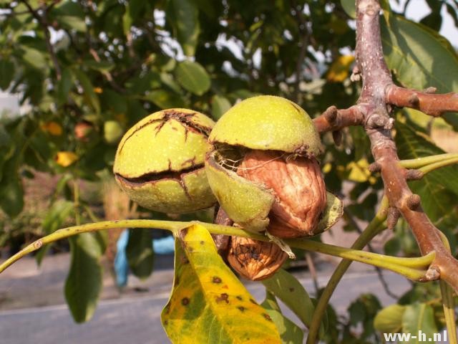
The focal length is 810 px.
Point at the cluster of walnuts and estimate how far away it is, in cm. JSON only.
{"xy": [233, 175], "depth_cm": 29.7}
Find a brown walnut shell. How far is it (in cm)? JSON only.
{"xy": [288, 190], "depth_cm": 30.2}
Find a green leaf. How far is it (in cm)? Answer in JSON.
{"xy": [84, 276], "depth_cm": 56.8}
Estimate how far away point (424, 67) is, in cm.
40.4
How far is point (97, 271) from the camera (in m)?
0.570
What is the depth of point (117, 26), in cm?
69.7
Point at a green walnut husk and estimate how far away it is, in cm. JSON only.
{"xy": [261, 136], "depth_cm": 30.5}
